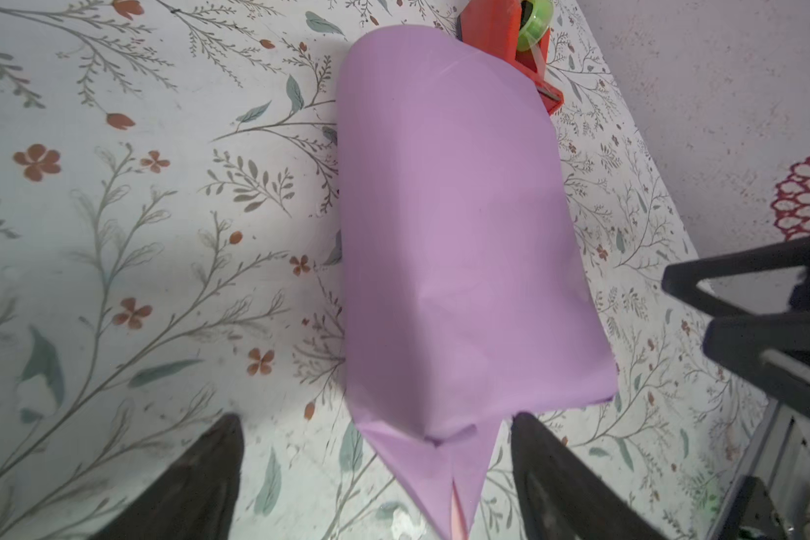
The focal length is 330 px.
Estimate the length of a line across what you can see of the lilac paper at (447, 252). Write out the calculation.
Real size ≈ 25.6 cm
Edge pixels: (389, 27), (496, 440)
Apparent size = √((496 − 389)² + (440 − 27)²) = 427 px
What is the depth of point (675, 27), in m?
0.53
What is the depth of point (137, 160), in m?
0.17
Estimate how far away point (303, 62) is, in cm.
24.8
